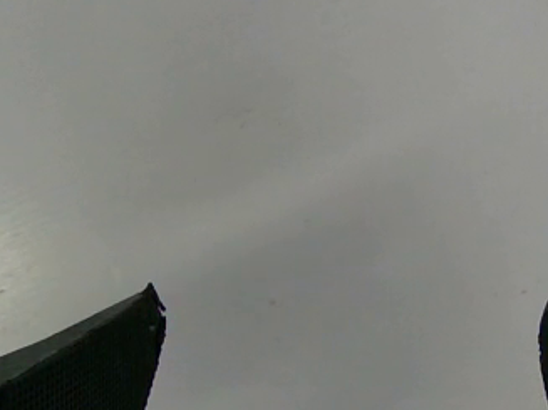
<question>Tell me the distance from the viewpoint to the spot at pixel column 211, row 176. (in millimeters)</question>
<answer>403 mm</answer>
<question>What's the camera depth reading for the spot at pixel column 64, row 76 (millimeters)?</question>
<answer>388 mm</answer>
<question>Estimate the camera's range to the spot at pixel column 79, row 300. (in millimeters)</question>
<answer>377 mm</answer>
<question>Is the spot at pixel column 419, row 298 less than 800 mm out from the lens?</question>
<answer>Yes</answer>
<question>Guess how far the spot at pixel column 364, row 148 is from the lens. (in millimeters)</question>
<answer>429 mm</answer>
